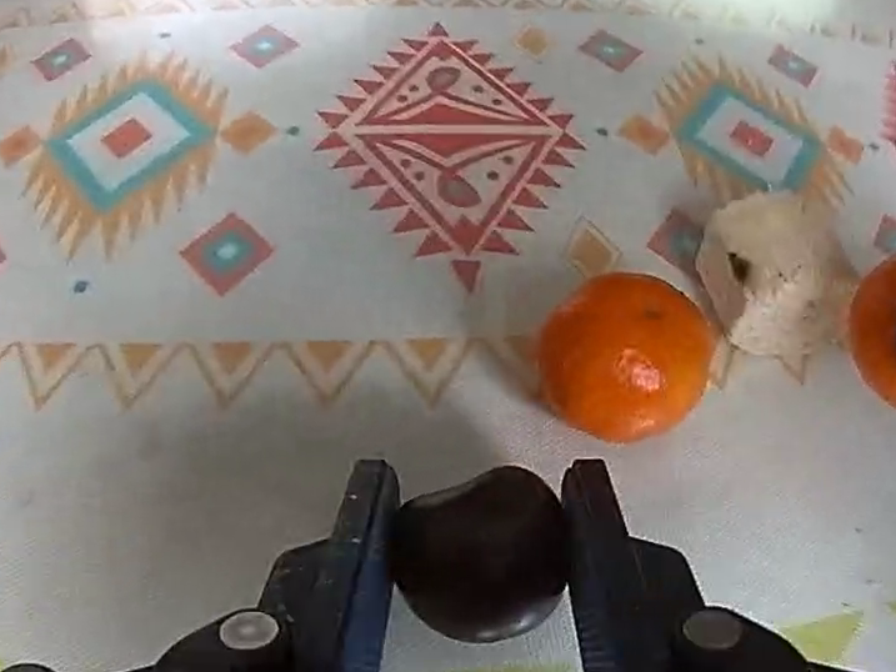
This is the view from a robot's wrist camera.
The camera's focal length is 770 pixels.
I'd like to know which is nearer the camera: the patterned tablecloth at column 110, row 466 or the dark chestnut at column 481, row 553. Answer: the dark chestnut
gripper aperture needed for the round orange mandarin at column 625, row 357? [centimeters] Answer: 3.2 centimeters
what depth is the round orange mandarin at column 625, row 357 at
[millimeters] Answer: 134 millimeters
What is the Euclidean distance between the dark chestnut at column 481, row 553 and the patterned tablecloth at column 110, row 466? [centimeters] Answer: 7.7 centimeters
